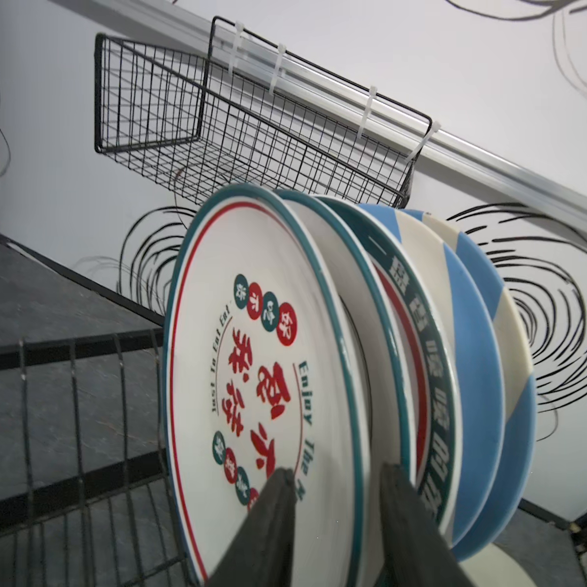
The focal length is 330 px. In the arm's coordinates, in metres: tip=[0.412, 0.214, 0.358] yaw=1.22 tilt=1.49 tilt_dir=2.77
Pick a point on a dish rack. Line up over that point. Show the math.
Dish rack: at (190, 121)
Spot straight below the gripper: (331, 482)
Gap right in the picture ≈ -0.180 m
Gap up in the picture ≈ 0.396 m
Picture right, in the arm's axes = (cos(yaw), sin(yaw)) = (cos(1.22), sin(1.22)) = (0.344, 0.939)
Picture up, in the arm's axes = (-sin(yaw), cos(yaw)) = (-0.939, 0.344)
Move = gap right · picture right + gap up · picture up = -0.180 · (0.344, 0.939) + 0.396 · (-0.939, 0.344) = (-0.434, -0.033) m
New position = tip + move = (0.412, 0.214) + (-0.434, -0.033) = (-0.022, 0.181) m
Distance to move = √((-0.434)² + (-0.033)²) = 0.435 m
Lined up before moving (within 0.02 m)? 0.435 ≥ 0.02, so no
